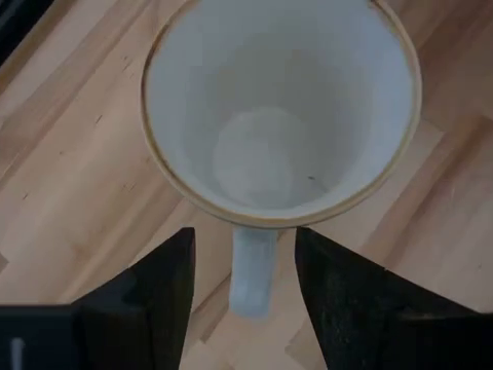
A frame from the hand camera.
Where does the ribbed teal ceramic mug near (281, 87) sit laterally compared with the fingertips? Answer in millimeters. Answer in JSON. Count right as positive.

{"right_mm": 15}

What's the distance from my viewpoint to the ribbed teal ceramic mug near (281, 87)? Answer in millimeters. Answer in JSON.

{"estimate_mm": 139}

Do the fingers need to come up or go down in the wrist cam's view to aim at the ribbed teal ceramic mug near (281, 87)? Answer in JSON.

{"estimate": "up"}

